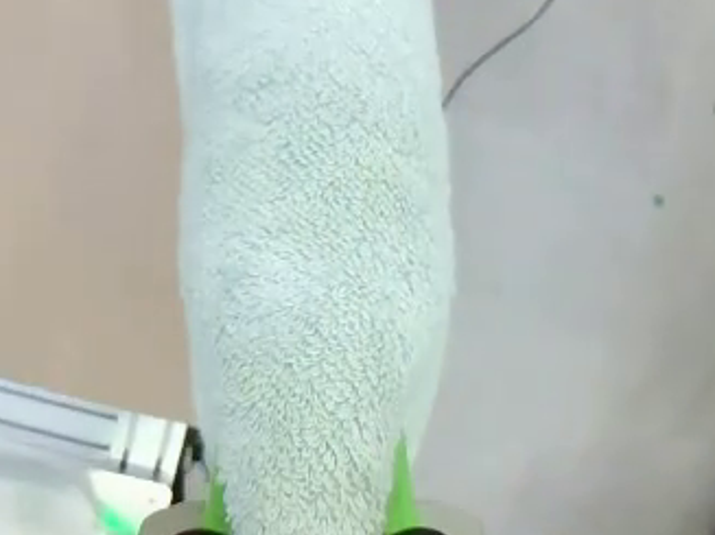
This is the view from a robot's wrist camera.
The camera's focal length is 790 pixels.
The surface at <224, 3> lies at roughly 148 millimeters from the camera.
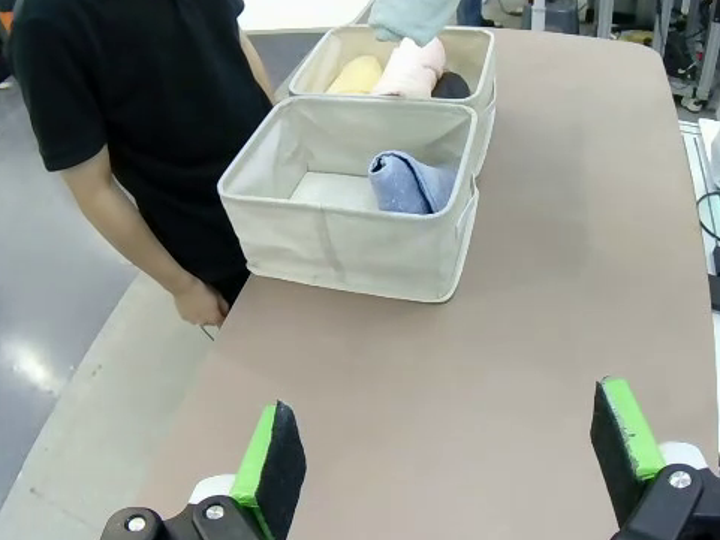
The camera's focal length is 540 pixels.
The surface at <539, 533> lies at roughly 452 millimeters from the camera.
